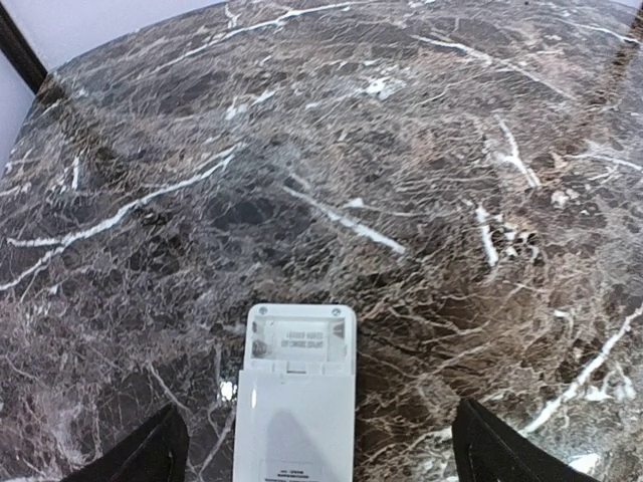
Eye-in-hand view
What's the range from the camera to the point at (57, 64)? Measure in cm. 37.8cm
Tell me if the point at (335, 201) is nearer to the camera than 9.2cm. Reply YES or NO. NO
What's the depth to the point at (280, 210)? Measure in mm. 208mm
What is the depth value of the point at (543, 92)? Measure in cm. 24.1cm
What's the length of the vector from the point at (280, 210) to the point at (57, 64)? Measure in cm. 48.1cm
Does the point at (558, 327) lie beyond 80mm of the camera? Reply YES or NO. YES
